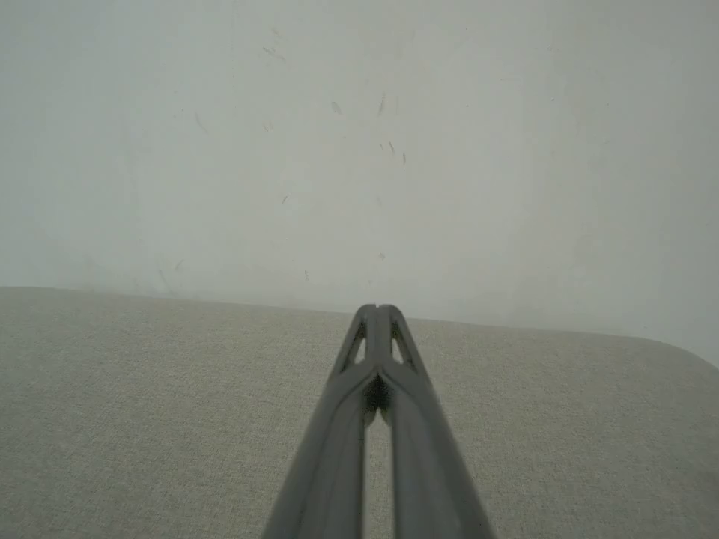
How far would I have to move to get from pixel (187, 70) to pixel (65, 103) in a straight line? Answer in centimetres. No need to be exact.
21 cm
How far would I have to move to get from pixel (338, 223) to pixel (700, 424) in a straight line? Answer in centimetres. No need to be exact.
46 cm
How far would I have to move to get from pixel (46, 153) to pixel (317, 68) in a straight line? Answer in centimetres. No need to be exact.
47 cm
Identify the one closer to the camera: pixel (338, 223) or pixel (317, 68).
pixel (317, 68)
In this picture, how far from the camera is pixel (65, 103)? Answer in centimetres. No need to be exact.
56 cm
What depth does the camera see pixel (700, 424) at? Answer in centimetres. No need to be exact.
28 cm
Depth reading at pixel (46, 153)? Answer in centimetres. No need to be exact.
60 cm
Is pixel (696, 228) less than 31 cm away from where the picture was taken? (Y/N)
N
